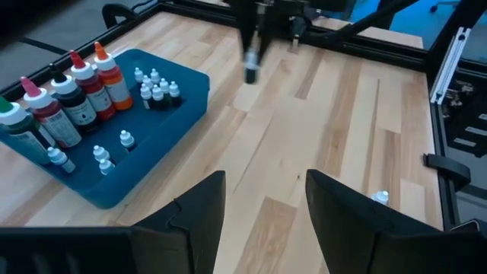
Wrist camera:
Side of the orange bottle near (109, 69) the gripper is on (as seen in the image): right
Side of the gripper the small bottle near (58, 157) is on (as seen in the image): left
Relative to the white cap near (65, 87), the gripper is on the right.
